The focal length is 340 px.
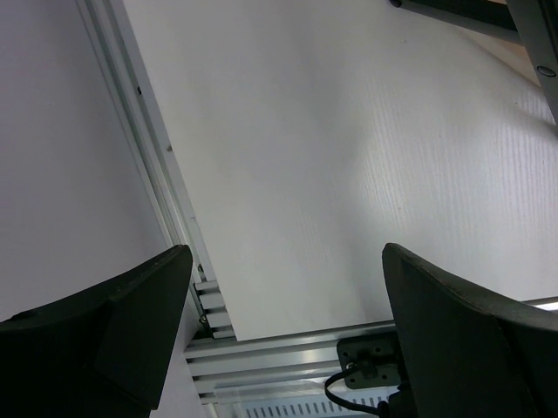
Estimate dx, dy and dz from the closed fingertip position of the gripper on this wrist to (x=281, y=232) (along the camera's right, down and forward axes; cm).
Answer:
(-0.4, 0.8, 25.3)

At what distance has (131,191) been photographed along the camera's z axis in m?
0.431

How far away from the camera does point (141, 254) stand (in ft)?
1.398

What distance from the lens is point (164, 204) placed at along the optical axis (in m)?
0.443

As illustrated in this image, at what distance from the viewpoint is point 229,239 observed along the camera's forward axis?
41.5cm

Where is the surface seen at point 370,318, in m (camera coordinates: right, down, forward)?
(0.107, 0.133, 0.414)

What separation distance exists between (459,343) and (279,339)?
0.389 m

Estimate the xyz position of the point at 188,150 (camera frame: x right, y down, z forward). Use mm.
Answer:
(-110, -69, 394)

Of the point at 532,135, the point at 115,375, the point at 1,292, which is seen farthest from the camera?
the point at 532,135

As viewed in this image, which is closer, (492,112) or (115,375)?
(115,375)

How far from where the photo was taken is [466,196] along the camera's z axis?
35.7 centimetres

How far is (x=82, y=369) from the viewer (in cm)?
7.2

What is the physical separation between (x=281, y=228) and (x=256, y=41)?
20.4 cm

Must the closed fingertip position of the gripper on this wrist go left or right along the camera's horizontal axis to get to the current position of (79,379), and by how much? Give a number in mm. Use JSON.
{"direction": "left", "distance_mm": 44}

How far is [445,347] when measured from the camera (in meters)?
0.090

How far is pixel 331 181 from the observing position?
14.81 inches

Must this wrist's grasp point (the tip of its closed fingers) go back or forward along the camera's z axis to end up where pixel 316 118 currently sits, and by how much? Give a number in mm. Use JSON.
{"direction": "forward", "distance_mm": 212}

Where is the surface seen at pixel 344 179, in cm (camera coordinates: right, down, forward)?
(6.7, -3.3, 37.3)

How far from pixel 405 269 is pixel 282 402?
0.428 metres

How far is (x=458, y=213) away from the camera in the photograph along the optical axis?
1.192 feet

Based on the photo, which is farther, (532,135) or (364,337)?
(364,337)

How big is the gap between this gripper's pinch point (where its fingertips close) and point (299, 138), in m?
0.241

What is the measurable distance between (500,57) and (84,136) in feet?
1.415

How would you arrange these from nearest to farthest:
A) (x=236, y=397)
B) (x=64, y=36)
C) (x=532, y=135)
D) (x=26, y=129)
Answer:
(x=26, y=129), (x=532, y=135), (x=64, y=36), (x=236, y=397)

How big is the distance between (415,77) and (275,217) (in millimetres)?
208

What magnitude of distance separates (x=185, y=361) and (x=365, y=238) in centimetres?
30.5
